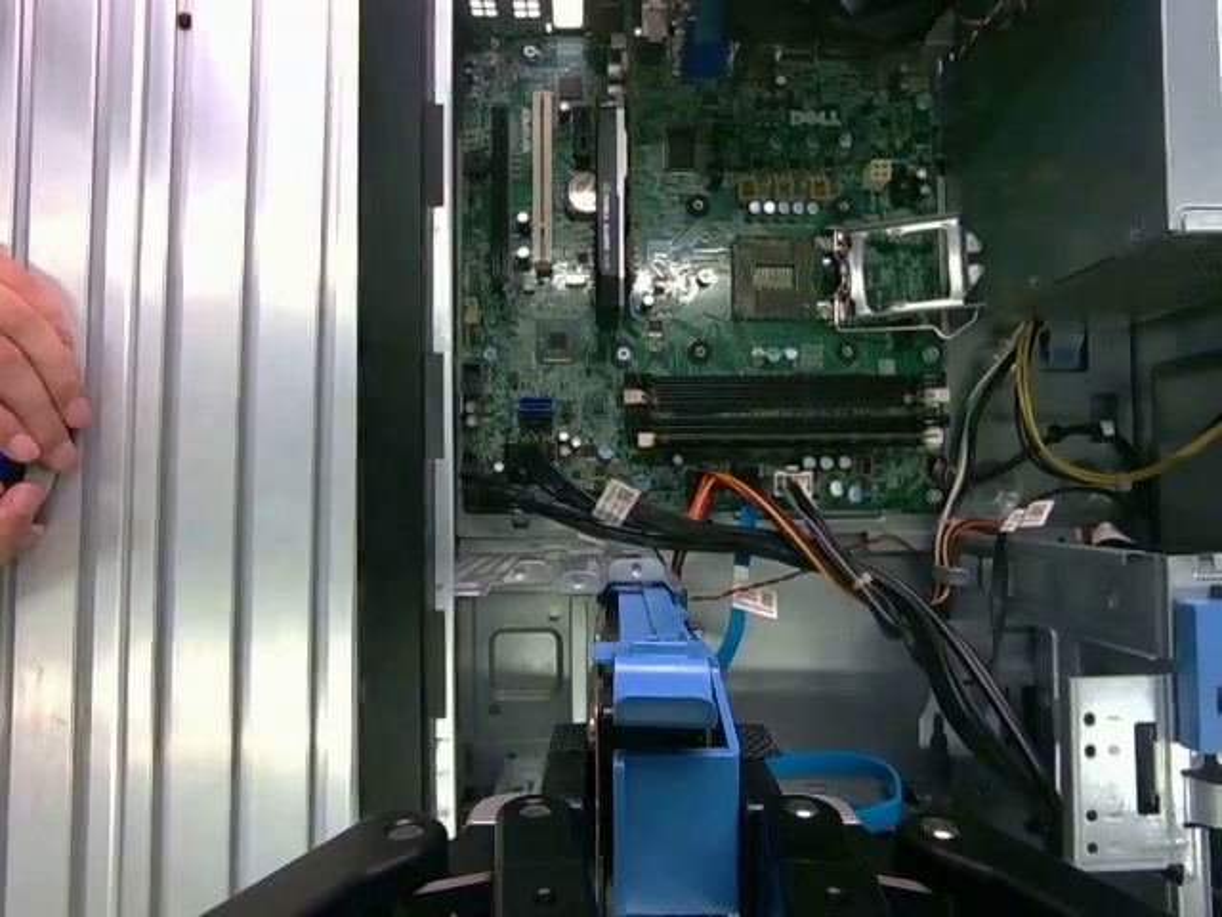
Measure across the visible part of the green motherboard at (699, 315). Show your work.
True size: about 20.3 cm
Edge pixels: (698, 471), (703, 81)
Size in pixels = sqrt((703 - 698)^2 + (471 - 81)^2) = 390 px
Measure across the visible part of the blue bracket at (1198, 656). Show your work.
True size: about 4.6 cm
Edge pixels: (1198, 600), (1198, 751)
Size in pixels = 751 - 600 = 151 px
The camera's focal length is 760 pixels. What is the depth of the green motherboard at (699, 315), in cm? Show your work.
Distance from the camera = focal length * true size / size in pixels = 760 * 20.3 / 390 = 39.6 cm
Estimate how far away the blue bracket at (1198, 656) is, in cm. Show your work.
Distance from the camera = focal length * true size / size in pixels = 760 * 4.6 / 151 = 23.2 cm
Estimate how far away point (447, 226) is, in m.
0.23
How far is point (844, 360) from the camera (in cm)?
38.7
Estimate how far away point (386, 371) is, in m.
0.22
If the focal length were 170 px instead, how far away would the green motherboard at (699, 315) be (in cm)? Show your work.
Distance from the camera = focal length * true size / size in pixels = 170 * 20.3 / 390 = 8.8 cm
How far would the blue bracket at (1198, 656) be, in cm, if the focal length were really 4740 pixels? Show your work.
Distance from the camera = focal length * true size / size in pixels = 4740 * 4.6 / 151 = 144.4 cm
